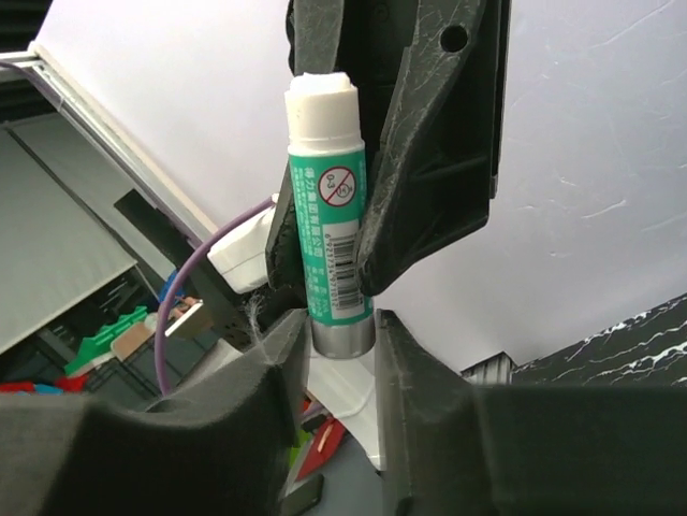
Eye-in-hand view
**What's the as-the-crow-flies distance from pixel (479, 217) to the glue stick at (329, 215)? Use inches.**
Close to 3.0 inches.

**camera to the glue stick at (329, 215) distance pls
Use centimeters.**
That's 11.6 centimeters.

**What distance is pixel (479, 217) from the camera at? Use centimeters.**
Roughly 17.1 centimeters.

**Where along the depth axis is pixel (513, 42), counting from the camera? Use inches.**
Approximately 22.8 inches.

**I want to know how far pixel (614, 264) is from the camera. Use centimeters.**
Roughly 66.5 centimeters.

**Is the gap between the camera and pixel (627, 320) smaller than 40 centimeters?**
No.

